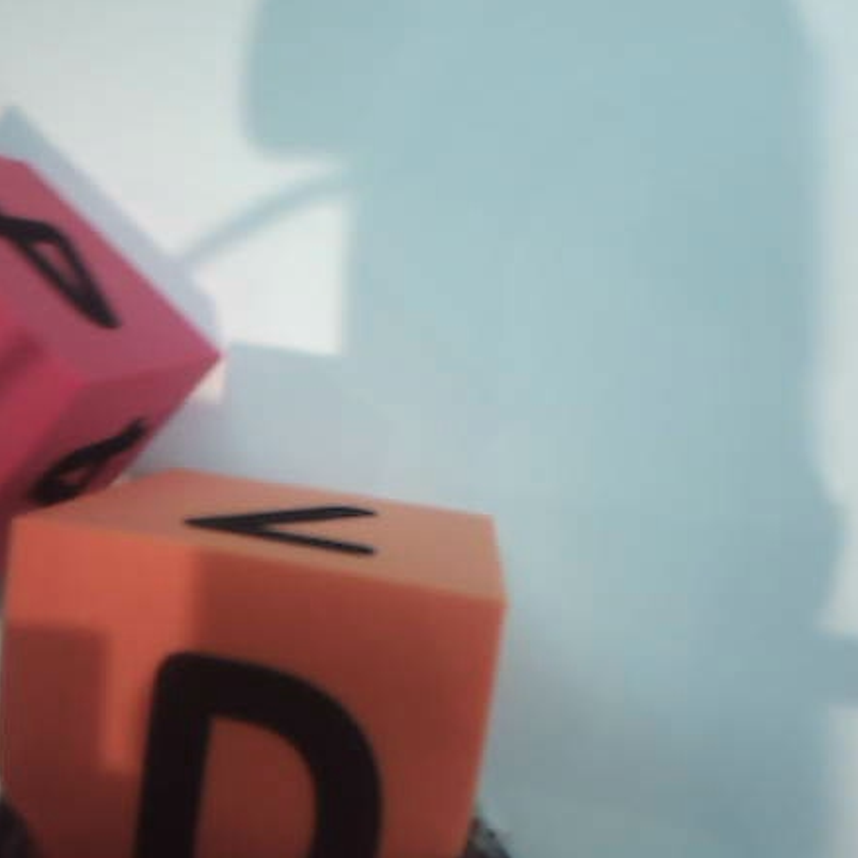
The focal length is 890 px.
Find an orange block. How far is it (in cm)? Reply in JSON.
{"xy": [246, 666], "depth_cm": 9.0}
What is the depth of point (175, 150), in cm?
15.7
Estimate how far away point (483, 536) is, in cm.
12.6
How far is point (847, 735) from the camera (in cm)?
14.5
